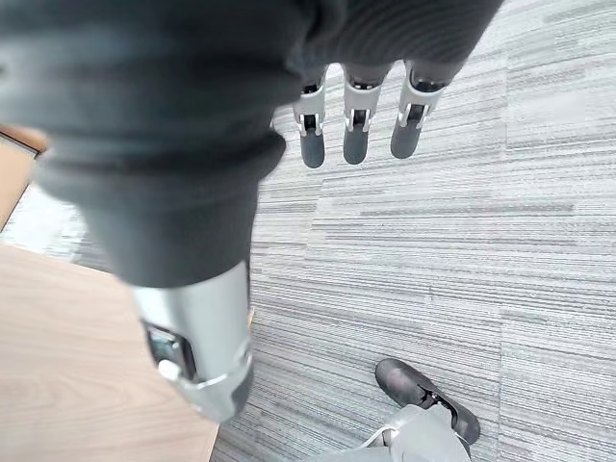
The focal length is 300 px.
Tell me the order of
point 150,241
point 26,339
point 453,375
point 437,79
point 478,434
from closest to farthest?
point 150,241 < point 437,79 < point 26,339 < point 478,434 < point 453,375

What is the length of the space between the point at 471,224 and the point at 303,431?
529 millimetres

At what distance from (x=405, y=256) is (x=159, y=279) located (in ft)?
2.083

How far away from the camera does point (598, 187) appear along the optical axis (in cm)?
51.8

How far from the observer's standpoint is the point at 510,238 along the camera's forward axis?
21.98 inches

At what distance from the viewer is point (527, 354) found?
0.487 meters

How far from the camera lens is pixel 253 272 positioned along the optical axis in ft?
2.740

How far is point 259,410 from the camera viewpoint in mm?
675

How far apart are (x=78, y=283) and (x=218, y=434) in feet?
1.548

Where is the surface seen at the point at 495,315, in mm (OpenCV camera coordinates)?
(350, 121, 529)

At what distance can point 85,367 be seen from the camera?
0.467 m

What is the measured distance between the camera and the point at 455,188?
2.102 ft

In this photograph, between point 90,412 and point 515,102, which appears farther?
point 515,102

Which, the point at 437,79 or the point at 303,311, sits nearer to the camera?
the point at 437,79

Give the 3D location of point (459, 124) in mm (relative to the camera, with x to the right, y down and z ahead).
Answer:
(373, -272, 686)

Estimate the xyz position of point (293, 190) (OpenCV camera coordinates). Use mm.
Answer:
(-1, -162, 881)

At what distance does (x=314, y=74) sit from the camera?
121 mm

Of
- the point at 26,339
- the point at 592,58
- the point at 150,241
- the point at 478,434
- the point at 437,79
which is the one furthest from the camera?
the point at 592,58

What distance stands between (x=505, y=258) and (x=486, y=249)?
0.033 metres

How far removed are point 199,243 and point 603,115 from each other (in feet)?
2.629

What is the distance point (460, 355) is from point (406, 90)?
0.530 m

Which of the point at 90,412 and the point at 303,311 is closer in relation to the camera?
the point at 90,412

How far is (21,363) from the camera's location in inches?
16.07
